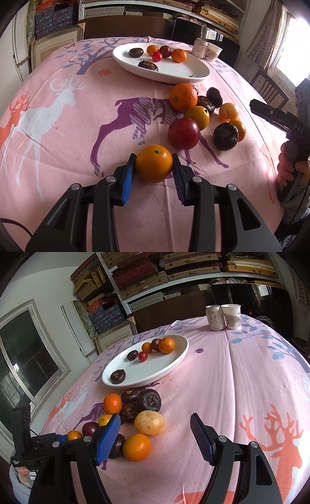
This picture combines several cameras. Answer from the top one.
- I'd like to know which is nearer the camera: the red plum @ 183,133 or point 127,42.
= red plum @ 183,133
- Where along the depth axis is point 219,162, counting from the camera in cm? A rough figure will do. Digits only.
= 14
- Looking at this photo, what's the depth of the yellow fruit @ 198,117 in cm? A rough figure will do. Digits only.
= 15
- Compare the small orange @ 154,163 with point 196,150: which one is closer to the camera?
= small orange @ 154,163
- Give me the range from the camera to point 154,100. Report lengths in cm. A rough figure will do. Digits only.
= 20
